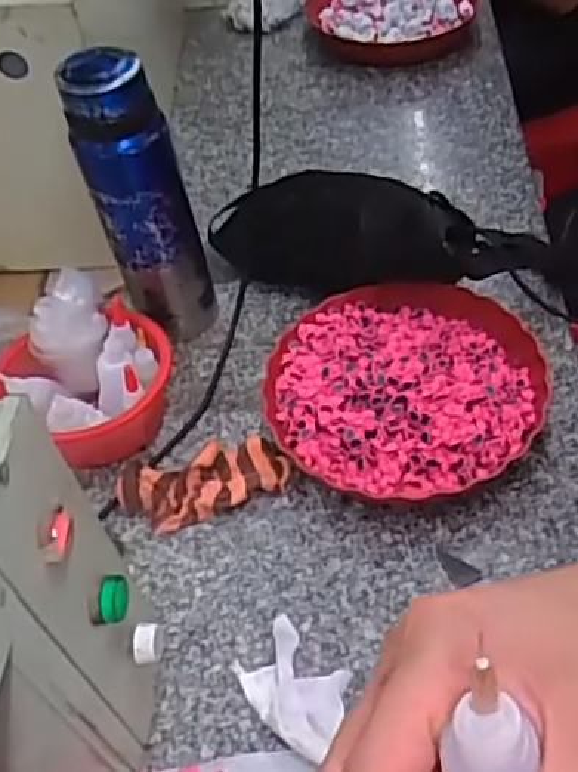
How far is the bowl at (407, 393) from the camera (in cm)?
76.4
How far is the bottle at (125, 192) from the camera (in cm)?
76.9
